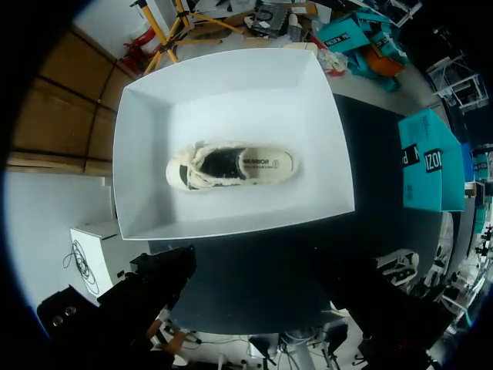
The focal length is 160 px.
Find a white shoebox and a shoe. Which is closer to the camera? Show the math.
White shoebox: at (252, 95), depth: about 34.0 cm
Shoe: at (206, 166), depth: about 27.6 cm
Compare the depths: 27.6 < 34.0
Closer: shoe
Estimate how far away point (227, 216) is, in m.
0.340
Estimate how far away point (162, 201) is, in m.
0.339
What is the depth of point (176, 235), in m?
0.224
